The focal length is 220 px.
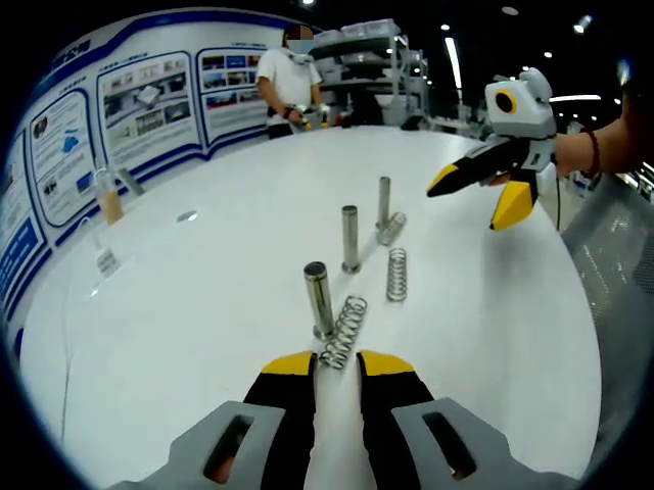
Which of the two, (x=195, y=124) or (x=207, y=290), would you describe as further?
(x=195, y=124)

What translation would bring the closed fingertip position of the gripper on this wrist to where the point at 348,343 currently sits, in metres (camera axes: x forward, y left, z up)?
(0.015, -0.007, -0.002)

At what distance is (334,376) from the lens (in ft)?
0.373

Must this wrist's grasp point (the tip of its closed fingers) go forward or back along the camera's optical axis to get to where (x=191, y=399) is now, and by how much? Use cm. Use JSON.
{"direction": "back", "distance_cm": 2.2}

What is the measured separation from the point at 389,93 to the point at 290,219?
3857 millimetres

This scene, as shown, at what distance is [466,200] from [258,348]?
0.346 metres

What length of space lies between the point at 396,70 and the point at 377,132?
46.55 inches

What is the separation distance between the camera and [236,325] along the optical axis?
14.6 centimetres

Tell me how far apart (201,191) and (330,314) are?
1.556 ft

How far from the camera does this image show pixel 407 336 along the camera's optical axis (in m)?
0.131

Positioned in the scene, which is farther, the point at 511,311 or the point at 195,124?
the point at 195,124

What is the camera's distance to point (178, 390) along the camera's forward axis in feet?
0.318

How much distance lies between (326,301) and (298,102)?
5.268ft

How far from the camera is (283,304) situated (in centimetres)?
16.2

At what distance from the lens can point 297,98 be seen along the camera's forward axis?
125.3cm

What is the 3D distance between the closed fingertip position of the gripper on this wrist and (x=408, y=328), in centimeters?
5.3

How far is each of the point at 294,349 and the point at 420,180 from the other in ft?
1.196

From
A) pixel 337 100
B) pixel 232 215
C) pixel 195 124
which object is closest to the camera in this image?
pixel 232 215

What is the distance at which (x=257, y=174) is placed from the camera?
482 mm

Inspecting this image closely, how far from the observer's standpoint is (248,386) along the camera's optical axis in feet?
0.353

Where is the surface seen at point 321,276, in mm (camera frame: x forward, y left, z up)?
(104, 5, -13)

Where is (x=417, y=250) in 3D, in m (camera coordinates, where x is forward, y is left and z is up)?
(0.203, -0.084, -0.001)

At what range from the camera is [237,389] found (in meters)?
0.105

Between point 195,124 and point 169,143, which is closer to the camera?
point 169,143

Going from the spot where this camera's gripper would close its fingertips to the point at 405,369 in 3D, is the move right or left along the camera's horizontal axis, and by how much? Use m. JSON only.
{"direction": "right", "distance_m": 0.028}

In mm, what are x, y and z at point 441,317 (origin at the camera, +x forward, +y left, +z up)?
(138, -80, -50)

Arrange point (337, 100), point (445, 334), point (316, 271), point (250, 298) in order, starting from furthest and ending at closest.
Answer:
point (337, 100) → point (250, 298) → point (445, 334) → point (316, 271)
